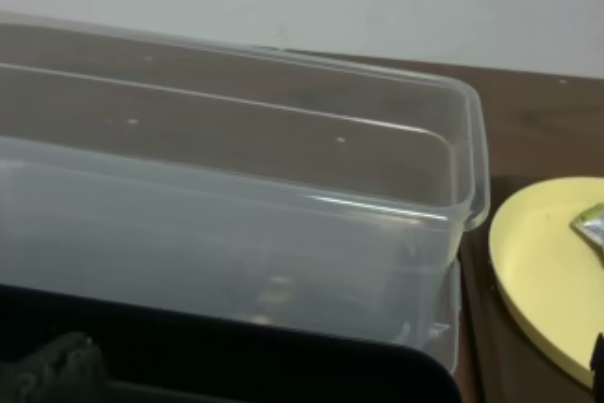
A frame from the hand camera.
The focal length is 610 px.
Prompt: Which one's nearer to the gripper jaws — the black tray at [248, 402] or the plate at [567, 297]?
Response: The black tray

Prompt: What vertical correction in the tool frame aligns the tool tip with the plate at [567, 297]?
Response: 0.151 m down

